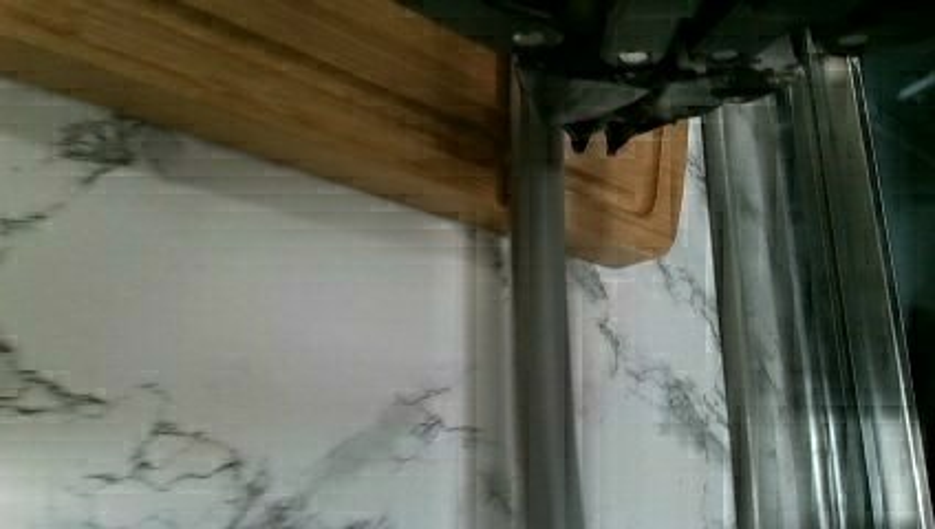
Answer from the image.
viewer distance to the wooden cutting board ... 19.4 centimetres.
